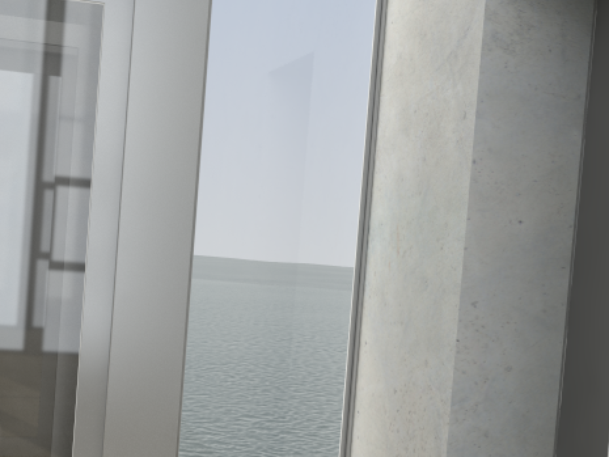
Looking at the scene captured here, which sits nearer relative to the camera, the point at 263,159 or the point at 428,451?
the point at 428,451

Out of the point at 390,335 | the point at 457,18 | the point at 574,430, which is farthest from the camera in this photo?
the point at 390,335

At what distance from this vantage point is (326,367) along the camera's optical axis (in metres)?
4.27

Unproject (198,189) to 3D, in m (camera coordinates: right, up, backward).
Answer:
(-0.37, 0.14, -4.13)

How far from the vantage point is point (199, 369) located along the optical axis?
4143mm

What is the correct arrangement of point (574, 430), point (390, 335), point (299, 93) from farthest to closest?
point (299, 93), point (390, 335), point (574, 430)

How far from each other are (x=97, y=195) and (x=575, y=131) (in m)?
1.59

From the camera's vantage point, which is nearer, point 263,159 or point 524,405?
point 524,405

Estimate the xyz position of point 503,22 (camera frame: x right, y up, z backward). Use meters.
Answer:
(0.58, 0.60, -3.42)

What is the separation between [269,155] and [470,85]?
38.6 inches

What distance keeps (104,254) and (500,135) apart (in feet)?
4.63

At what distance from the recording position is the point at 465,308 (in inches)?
134

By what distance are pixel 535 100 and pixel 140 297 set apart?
148cm

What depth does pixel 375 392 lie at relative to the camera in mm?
4050

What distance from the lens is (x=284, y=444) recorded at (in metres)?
4.23

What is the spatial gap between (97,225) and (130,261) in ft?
0.53

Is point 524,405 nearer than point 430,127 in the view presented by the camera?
Yes

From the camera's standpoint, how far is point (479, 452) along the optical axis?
343 cm

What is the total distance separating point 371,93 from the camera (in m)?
4.29

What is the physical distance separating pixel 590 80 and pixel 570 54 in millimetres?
98

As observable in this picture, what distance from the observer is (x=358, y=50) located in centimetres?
428

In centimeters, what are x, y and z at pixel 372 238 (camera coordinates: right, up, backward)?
(25, -4, -422)

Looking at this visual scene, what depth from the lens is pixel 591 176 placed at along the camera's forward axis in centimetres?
341
